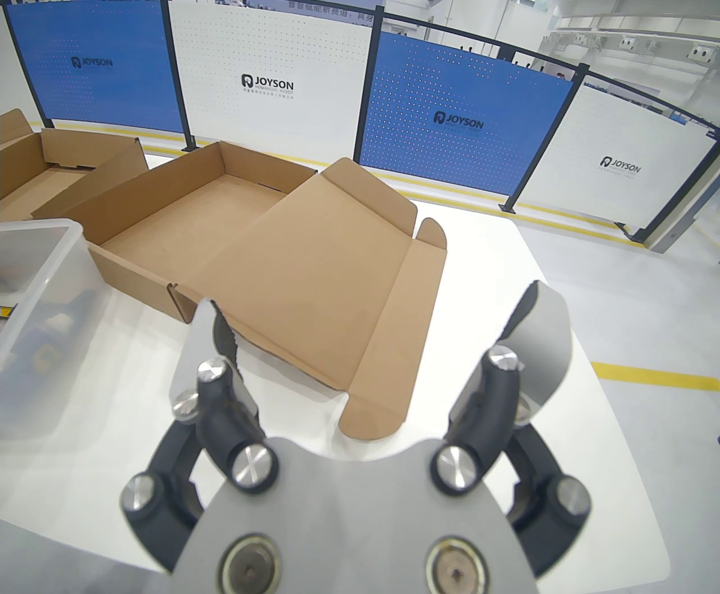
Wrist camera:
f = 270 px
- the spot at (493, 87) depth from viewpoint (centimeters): 188
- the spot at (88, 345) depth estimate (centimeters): 27
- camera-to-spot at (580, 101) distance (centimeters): 185
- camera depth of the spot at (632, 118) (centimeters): 186
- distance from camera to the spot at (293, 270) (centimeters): 33
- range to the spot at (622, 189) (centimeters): 224
